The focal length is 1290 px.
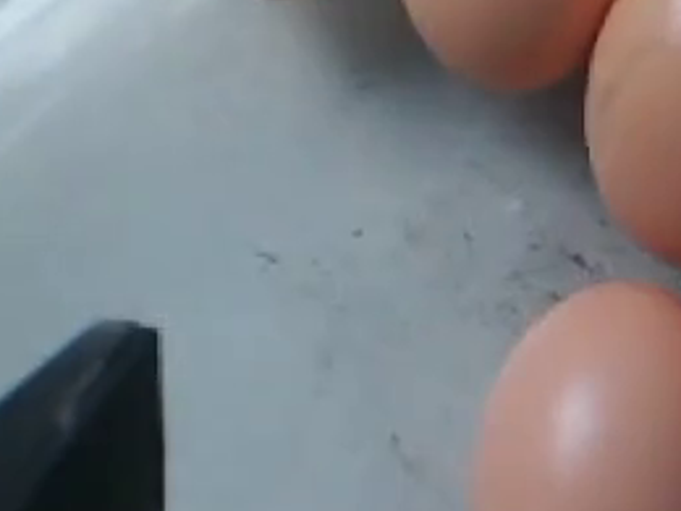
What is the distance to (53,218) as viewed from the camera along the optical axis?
260 millimetres

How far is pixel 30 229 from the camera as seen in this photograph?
0.261 meters

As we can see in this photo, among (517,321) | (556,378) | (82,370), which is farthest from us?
(517,321)

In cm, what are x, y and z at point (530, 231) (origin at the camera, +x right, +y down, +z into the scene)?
(3.4, -0.4, 23.4)

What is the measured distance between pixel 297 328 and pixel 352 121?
0.131ft

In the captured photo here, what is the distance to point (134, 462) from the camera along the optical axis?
115 mm

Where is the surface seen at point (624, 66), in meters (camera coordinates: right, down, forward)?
(0.043, -0.028, 0.191)

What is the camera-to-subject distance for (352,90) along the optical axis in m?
0.248

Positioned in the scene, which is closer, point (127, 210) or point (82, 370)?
point (82, 370)

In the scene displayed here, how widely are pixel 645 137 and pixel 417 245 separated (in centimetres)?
6.3

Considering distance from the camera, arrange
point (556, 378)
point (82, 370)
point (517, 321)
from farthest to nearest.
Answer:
point (517, 321) > point (556, 378) > point (82, 370)

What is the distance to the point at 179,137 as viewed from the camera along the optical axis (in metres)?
0.256

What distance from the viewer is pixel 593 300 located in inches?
7.67

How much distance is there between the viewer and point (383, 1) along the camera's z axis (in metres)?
0.249

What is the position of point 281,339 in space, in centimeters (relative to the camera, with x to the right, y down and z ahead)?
(-1.1, 1.5, 24.4)

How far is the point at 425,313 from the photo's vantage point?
0.237m

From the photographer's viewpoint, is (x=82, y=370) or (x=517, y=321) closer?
(x=82, y=370)

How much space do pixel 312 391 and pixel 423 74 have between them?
6.2cm

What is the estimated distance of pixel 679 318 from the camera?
189 millimetres

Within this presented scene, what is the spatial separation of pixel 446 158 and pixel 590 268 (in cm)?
3.4

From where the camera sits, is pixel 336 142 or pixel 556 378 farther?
pixel 336 142

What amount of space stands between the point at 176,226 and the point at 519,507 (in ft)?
0.325

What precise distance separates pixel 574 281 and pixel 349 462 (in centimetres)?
5.1
